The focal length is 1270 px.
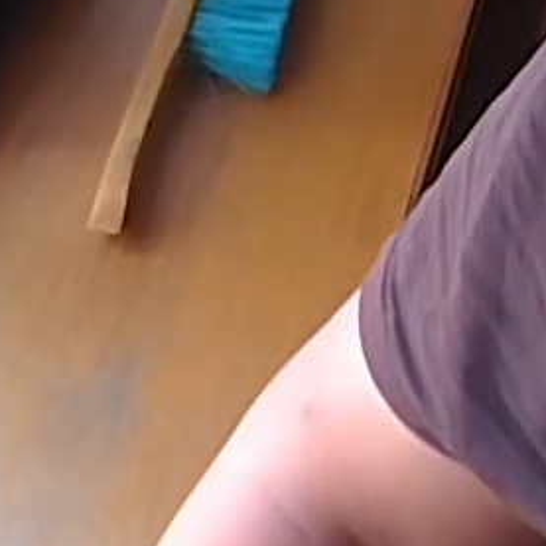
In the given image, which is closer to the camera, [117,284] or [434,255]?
[434,255]

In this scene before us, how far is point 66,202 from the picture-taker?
74.2 cm

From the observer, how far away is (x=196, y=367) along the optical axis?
26.83 inches

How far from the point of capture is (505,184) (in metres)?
0.294

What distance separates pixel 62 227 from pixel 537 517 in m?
0.475

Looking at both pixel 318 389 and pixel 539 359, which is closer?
pixel 539 359

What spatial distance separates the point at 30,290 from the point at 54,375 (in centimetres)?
5.9

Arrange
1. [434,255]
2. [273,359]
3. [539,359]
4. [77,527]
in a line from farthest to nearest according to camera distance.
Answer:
[273,359]
[77,527]
[434,255]
[539,359]

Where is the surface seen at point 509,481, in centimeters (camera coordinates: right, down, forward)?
(5.4, 4.8, 30.3)

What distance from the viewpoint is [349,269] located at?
29.28 inches

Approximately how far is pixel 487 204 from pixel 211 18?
56.7 centimetres

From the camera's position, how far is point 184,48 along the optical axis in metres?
0.812

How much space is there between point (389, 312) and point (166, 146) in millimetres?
433

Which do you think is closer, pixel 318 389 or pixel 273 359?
pixel 318 389

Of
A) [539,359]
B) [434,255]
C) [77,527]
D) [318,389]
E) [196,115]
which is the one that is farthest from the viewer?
[196,115]

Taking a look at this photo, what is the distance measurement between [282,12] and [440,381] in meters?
0.563

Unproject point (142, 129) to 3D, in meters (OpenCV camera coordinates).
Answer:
(-0.077, -0.085, 0.744)

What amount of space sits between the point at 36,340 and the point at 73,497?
0.104m

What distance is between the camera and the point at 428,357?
317 millimetres

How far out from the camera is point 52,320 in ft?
2.295

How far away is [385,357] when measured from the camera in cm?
33.6

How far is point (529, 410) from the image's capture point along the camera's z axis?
0.980 ft

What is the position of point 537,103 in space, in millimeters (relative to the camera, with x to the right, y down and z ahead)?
(57, -37, 285)
